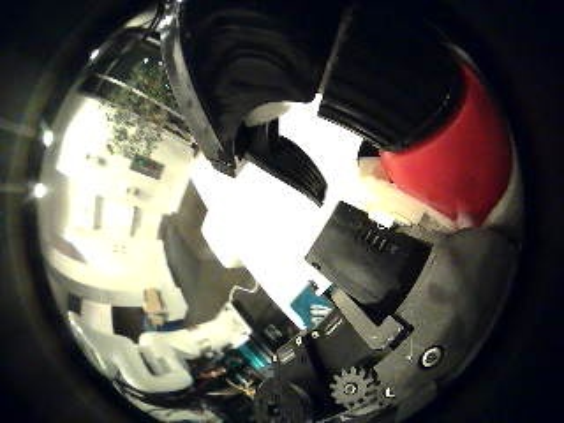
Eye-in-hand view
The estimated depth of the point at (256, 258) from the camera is 46 centimeters.
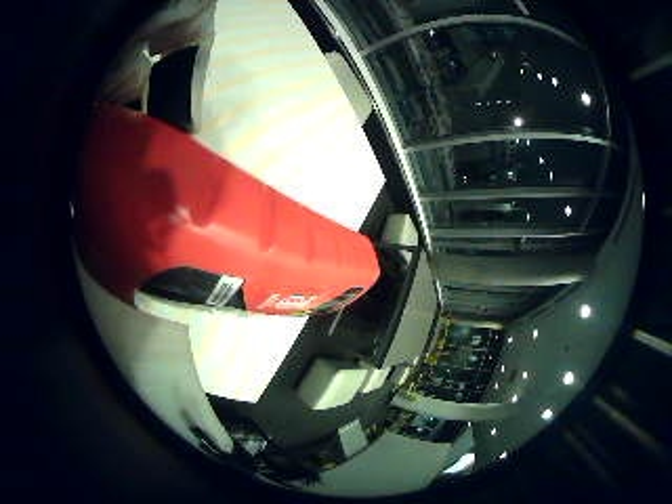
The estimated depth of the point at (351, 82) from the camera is 105 centimeters.
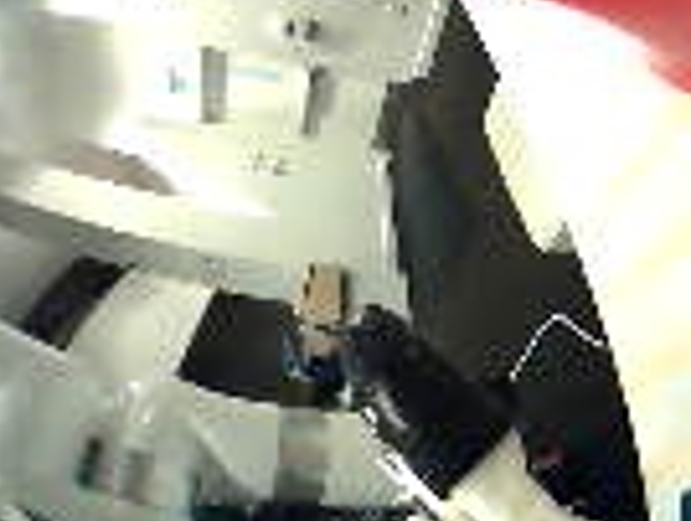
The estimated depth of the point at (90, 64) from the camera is 274 centimeters.
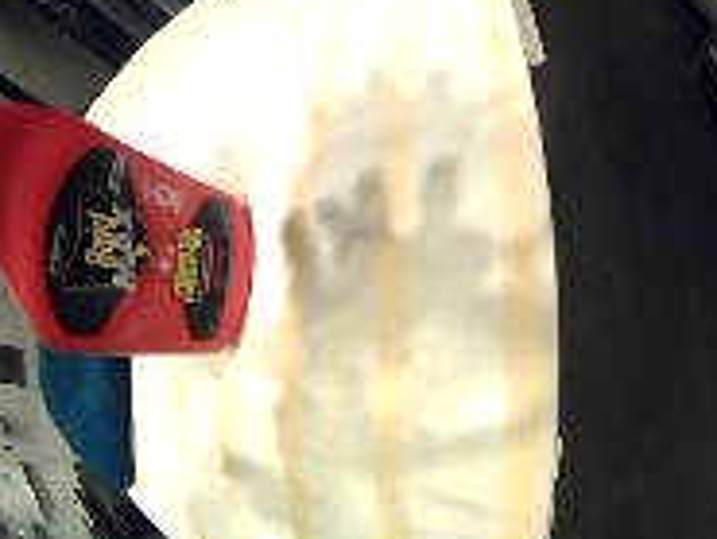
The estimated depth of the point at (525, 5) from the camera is 42 centimeters.
